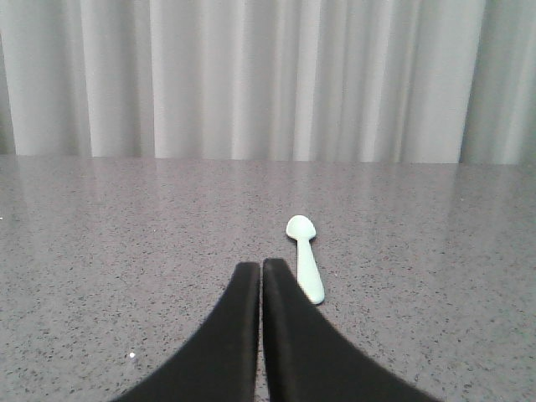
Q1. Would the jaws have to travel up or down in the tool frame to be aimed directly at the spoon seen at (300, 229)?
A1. down

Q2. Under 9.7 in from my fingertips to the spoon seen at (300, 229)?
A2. no

